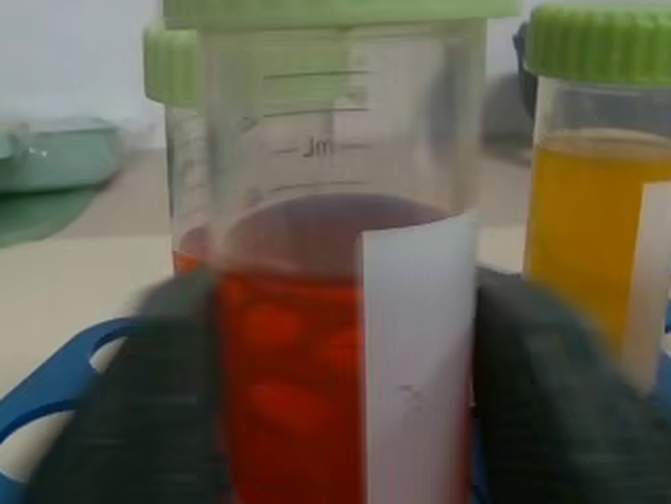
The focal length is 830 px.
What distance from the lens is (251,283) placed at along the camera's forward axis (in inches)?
3.37

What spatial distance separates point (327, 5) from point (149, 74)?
9.0cm

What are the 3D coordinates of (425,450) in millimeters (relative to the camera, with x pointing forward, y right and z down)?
(86, 9, 20)

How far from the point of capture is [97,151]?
0.505 meters

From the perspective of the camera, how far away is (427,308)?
0.083m

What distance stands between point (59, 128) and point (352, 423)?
1.494ft

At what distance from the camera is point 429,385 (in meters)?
0.085

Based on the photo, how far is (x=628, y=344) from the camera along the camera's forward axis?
0.168 metres

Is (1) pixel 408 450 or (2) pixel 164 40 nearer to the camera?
(1) pixel 408 450

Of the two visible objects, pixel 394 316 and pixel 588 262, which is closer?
pixel 394 316

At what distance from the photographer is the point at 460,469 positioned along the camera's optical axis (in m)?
0.091

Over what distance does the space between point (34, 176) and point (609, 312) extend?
1.273ft

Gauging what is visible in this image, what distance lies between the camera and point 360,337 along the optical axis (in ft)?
0.267

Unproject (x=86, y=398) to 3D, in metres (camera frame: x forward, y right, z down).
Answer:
(0.074, -0.022, 0.013)

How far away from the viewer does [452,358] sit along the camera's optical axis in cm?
8.6

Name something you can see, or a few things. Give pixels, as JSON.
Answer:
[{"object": "red tube", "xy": [337, 346]}]

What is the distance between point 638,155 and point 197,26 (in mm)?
101
